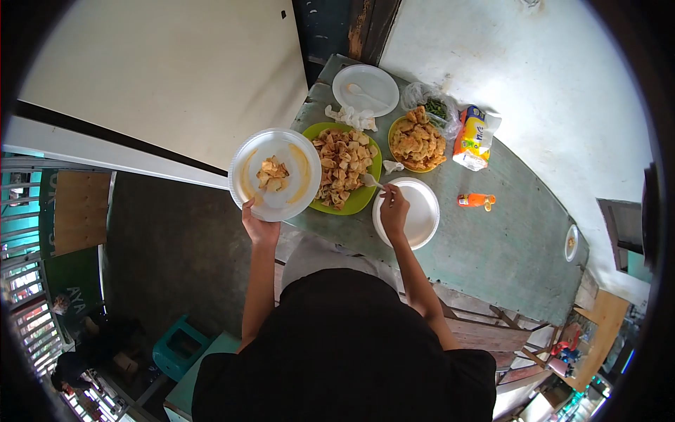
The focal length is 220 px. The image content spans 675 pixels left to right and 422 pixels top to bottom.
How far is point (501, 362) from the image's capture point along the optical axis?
88.9 cm

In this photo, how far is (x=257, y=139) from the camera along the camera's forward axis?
0.44 m

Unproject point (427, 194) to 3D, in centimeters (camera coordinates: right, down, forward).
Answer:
(29.1, -6.6, 59.1)

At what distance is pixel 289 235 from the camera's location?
52.76 inches

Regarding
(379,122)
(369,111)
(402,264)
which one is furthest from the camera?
(379,122)

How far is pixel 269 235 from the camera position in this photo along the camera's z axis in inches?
17.56

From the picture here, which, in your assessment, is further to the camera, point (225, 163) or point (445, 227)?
point (445, 227)

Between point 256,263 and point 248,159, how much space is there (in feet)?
0.77

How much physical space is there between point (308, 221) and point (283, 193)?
0.552 ft

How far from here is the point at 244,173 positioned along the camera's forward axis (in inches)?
18.31

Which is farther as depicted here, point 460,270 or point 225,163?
point 460,270

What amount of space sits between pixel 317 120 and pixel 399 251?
0.44m

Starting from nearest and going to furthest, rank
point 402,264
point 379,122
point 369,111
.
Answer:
point 402,264
point 369,111
point 379,122

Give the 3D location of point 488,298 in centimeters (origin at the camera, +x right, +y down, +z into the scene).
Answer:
(62.0, 31.3, 62.7)

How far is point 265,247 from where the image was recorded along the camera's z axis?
43.5 centimetres

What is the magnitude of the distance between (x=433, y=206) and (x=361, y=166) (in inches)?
9.88

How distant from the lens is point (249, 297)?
1.338 ft

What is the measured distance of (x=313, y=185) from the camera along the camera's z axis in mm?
459

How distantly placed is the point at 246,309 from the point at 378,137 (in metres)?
0.58

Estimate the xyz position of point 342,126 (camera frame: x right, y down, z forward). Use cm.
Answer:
(3.8, -25.7, 57.3)

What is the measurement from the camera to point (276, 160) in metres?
0.44

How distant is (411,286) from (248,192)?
40.8 centimetres

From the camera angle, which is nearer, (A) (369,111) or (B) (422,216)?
(A) (369,111)
